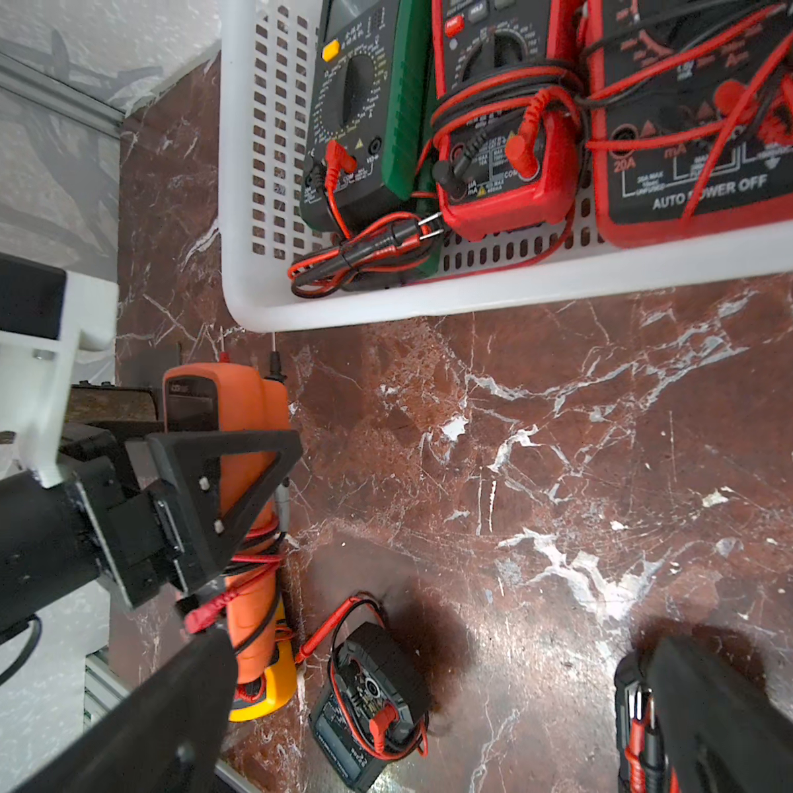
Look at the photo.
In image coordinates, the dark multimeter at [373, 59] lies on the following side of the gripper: left.
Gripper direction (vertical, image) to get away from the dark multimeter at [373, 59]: down.
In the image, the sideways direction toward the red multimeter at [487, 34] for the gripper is right.
